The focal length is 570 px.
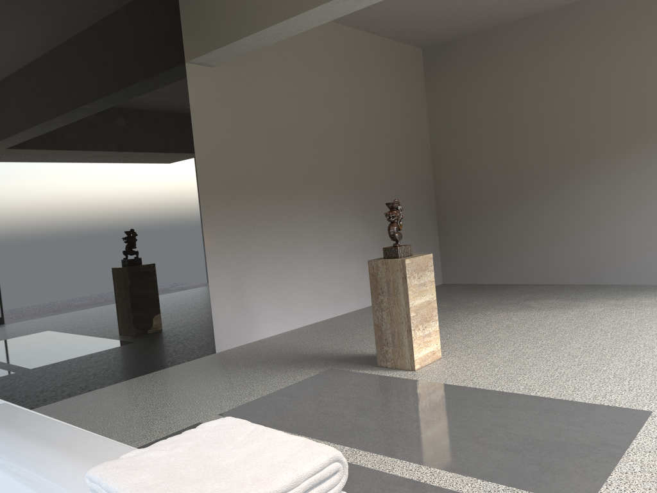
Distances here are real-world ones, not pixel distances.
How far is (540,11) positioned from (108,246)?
5.12 m

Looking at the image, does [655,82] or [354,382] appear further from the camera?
[655,82]

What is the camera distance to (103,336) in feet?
12.7

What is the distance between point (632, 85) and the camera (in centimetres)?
572

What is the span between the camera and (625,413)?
8.36 ft

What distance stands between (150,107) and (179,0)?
93cm

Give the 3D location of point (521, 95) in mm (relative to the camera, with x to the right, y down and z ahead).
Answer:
(2191, -1639, 6443)

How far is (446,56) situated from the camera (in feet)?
22.9

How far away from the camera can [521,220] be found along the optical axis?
6585 millimetres

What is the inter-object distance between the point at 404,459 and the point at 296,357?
1940 millimetres

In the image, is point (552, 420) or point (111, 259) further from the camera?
point (111, 259)

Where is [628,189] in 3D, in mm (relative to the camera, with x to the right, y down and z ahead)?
(3072, -530, 5827)

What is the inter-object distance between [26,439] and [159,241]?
9.29ft

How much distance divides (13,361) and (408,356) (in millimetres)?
2396

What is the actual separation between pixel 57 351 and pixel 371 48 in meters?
4.54

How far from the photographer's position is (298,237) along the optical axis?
5.34 meters

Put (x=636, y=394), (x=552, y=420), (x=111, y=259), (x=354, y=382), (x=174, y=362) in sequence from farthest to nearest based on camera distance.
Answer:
(x=174, y=362)
(x=111, y=259)
(x=354, y=382)
(x=636, y=394)
(x=552, y=420)

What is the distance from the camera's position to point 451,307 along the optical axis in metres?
5.57

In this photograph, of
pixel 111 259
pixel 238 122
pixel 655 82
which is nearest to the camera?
pixel 111 259

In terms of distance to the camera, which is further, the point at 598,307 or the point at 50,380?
the point at 598,307

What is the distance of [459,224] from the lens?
710cm

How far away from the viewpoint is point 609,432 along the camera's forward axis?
7.73 ft

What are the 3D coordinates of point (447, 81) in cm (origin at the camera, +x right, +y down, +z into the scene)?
(147, -196, 702)
